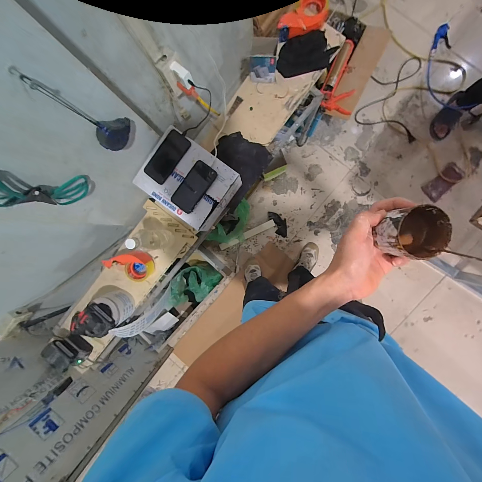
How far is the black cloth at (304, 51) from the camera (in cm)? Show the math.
Edges: (276, 68), (340, 45)
Real span across the line of sight ≈ 24.1 cm
Apparent span = √((340 − 276)² + (68 − 45)²) = 68 px
Focal length ≈ 220 px
Distance from the camera = focal length × real span ÷ apparent span = 220 × 24.1 ÷ 68 = 78.0 cm
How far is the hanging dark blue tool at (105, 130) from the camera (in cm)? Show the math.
Edges: (19, 77), (134, 126)
Real span across the line of sight ≈ 25.6 cm
Apparent span = √((134 − 19)² + (126 − 77)²) = 125 px
Distance from the camera = focal length × real span ÷ apparent span = 220 × 25.6 ÷ 125 = 45.1 cm
